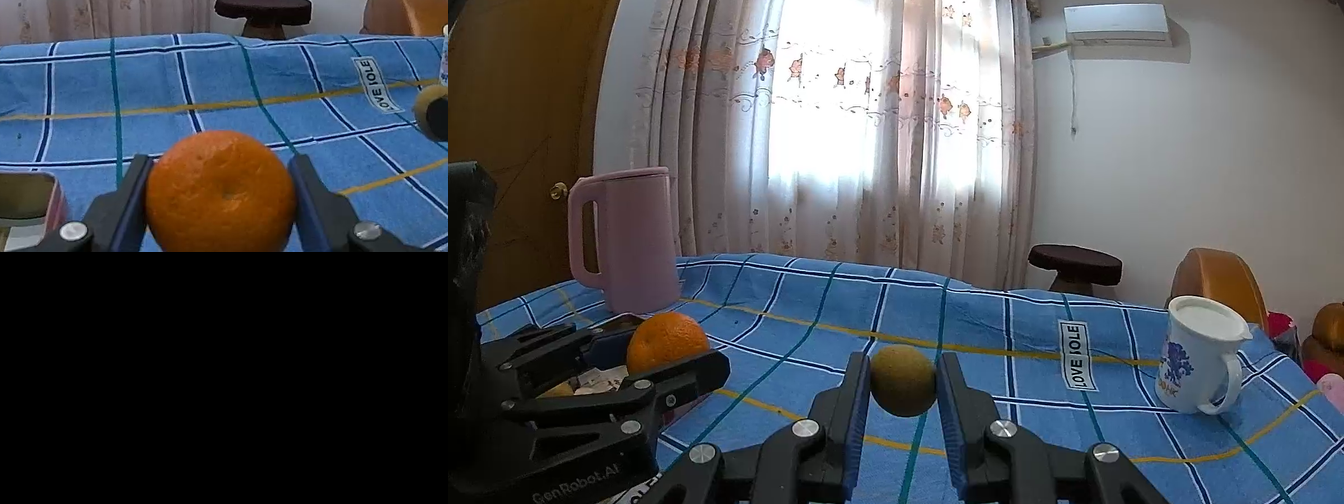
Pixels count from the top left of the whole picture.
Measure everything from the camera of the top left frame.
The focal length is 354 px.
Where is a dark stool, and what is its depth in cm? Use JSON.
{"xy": [263, 12], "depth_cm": 205.7}
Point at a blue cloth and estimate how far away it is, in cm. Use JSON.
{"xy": [220, 84], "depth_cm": 39.9}
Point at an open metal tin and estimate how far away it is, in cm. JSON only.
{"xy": [24, 188], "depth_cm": 20.0}
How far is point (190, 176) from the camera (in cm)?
9.3
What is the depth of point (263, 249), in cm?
8.9
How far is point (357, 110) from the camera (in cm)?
38.9
